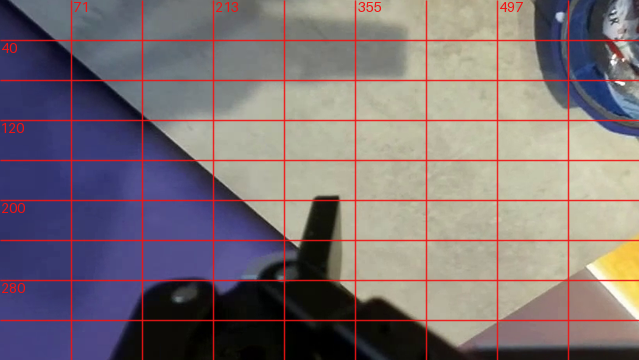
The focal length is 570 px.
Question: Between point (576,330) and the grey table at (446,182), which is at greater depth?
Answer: Point (576,330).

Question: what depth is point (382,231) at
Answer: 38.9 centimeters.

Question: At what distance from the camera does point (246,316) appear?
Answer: 11.5 centimeters.

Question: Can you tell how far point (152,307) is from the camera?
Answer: 10.9 centimeters.

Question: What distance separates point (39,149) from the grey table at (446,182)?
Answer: 23.6 centimeters.

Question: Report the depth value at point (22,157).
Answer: 32.6 centimeters.

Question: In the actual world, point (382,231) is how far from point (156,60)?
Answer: 17.9 centimeters.

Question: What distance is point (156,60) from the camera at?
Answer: 34.9 centimeters.

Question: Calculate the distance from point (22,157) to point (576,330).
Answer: 87.3 centimeters.

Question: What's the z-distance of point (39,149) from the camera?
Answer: 33.0 centimeters.

